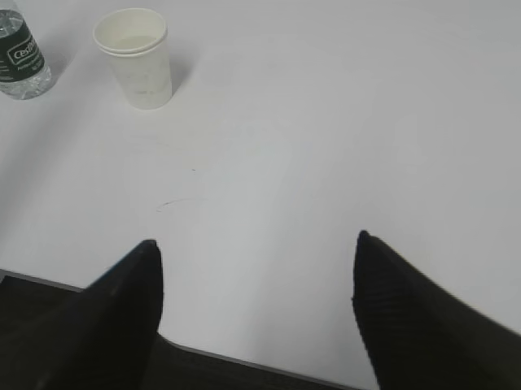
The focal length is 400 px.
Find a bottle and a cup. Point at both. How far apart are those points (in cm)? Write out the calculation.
Bottle: at (21, 57), depth ≈ 42.6 cm
Cup: at (137, 57), depth ≈ 37.4 cm
Difference across the image ≈ 14.0 cm
Depth difference = 42.6 - 37.4 = 5.2 cm
Distance = √(difference across the image² + depth difference²) = √(14.0² + 5.2²) = 14.9 cm
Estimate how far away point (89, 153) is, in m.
0.434
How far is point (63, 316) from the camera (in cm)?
7.9
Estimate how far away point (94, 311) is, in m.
0.081
